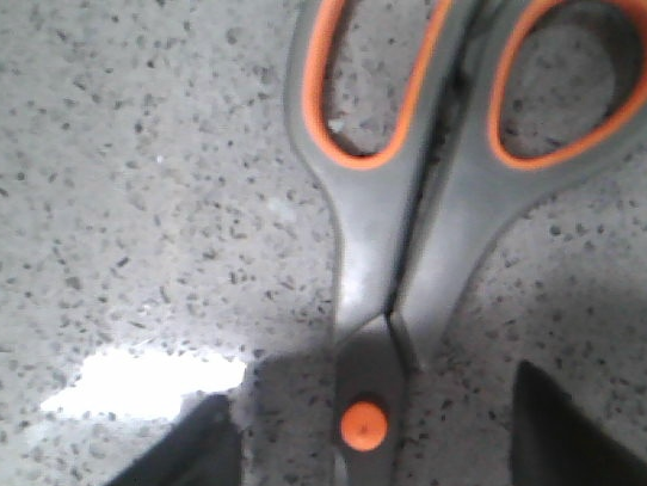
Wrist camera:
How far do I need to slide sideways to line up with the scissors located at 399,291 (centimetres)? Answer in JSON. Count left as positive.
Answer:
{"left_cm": -0.4}
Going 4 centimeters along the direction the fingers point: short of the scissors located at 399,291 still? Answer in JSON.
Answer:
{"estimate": false}
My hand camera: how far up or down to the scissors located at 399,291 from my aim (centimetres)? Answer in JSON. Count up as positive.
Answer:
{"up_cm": 2.2}
